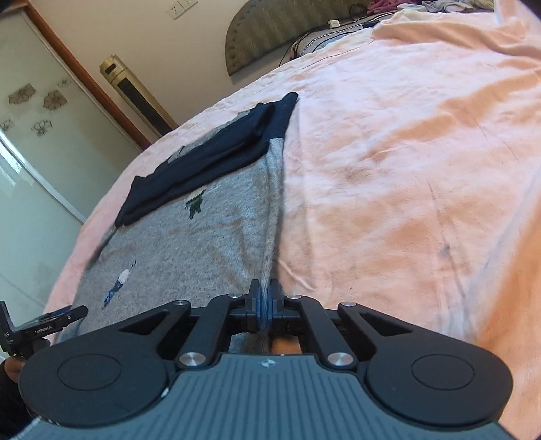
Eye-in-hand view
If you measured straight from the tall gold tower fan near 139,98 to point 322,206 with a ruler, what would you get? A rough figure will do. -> The distance from the tall gold tower fan near 139,98 to point 322,206 is 54 inches.
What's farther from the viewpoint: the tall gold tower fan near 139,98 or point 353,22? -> Checking the tall gold tower fan near 139,98 against point 353,22, the farther from the camera turns out to be the tall gold tower fan near 139,98.
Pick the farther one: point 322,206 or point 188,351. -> Of point 322,206 and point 188,351, the one farther from the camera is point 322,206.
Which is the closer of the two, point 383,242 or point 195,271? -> Weighing point 383,242 against point 195,271 for camera distance, the nearer is point 383,242.
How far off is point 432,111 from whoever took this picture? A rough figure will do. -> Looking through the camera, point 432,111 is about 7 inches away.
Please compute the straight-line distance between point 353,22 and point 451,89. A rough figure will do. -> Measured in 3D, the distance from point 353,22 to point 451,89 is 40 inches.
